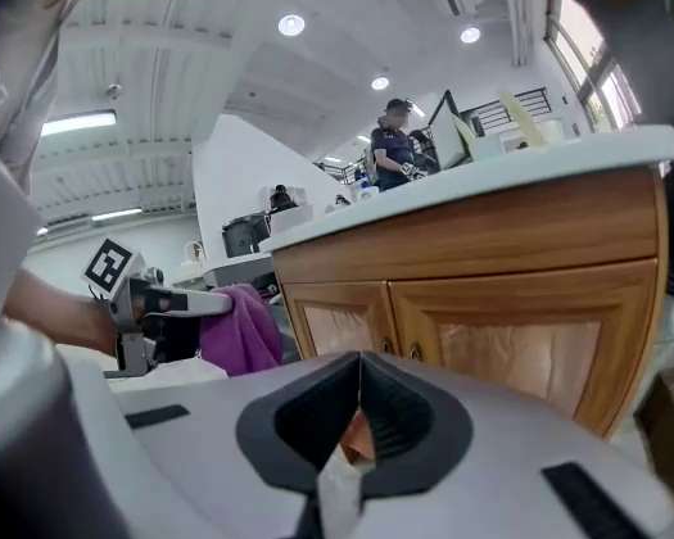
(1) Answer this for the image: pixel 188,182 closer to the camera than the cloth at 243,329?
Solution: no
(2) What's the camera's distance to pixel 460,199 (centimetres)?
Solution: 14.4 centimetres
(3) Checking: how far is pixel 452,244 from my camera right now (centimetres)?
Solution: 16.3 centimetres
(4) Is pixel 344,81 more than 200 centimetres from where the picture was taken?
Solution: yes
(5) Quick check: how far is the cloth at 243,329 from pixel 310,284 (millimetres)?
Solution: 141 millimetres
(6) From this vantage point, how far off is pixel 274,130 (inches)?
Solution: 235.8 inches
